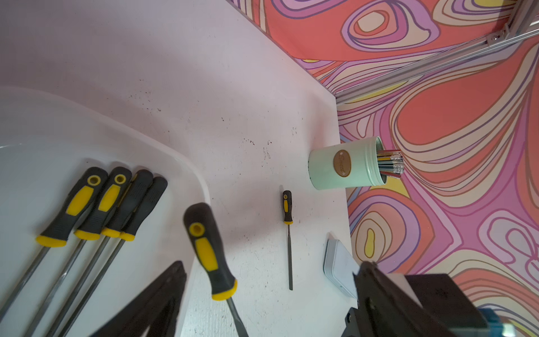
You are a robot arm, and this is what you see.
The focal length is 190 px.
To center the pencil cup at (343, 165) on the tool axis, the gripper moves 16.5 cm right and 10.3 cm down.
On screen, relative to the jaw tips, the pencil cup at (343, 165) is higher.
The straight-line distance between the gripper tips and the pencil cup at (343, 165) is 37.2 cm.
